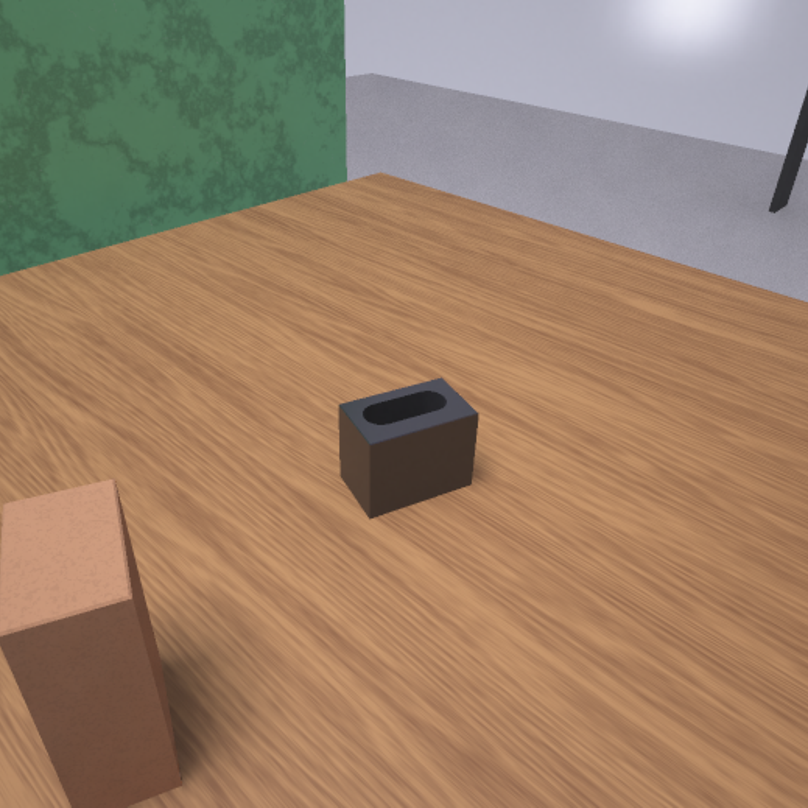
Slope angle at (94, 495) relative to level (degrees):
0 deg
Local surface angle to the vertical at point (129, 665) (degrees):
0 deg
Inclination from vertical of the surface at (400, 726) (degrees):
90 deg
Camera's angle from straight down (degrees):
56 deg
